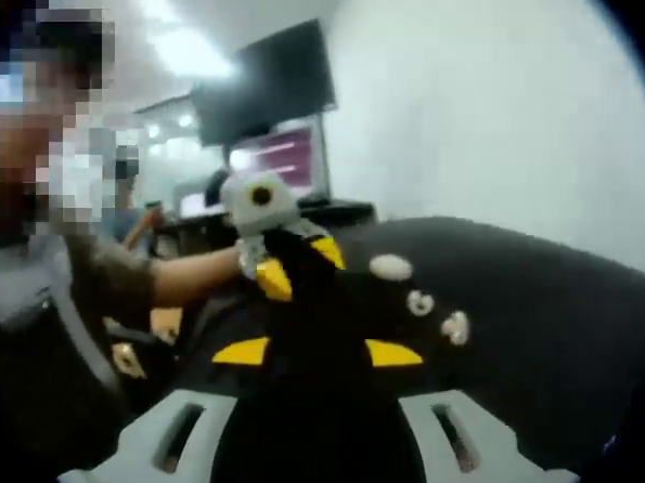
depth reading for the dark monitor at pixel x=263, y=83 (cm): 64.4
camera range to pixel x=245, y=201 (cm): 24.5
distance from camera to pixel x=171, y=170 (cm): 226.2
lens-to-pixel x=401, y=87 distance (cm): 81.9
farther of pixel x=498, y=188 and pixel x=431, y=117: pixel x=431, y=117
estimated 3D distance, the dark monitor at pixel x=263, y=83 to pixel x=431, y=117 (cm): 62.6
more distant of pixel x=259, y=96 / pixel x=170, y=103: pixel x=170, y=103
